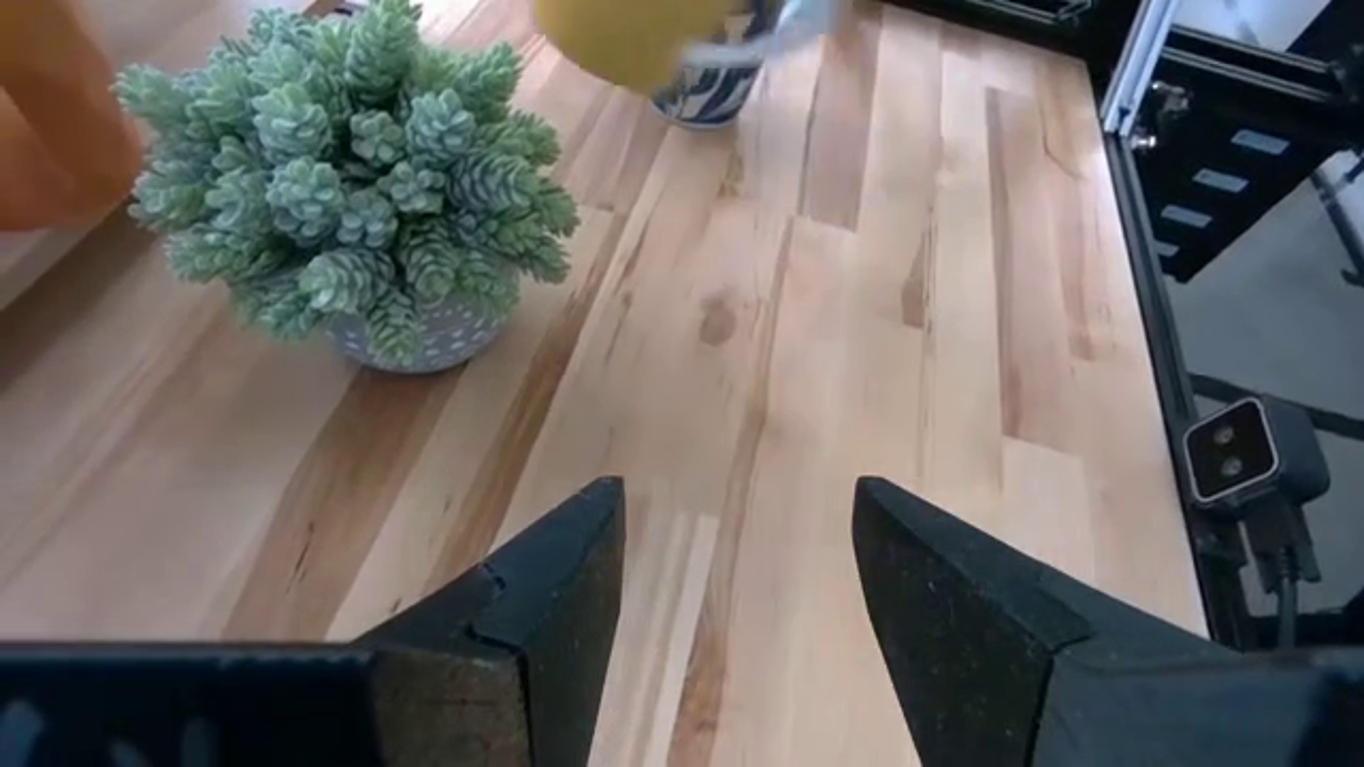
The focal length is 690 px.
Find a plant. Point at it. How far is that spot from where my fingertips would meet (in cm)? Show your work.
Where the fingertips would meet: at (750, 510), depth ≈ 11.0 cm
Plant: at (286, 199), depth ≈ 20.1 cm
Forward = object depth - fingertip depth = 20.1 - 11.0 = 9.1 cm
Right of the fingertips ≈ -12.7 cm
Down from the fingertips ≈ -7.5 cm
Total distance = √(forward² + right² + down²) = √(9.1² + (-12.7)² + (-7.5)²) = 17.3 cm
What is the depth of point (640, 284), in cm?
37.1
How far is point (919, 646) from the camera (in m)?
0.09
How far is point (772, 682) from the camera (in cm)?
26.6
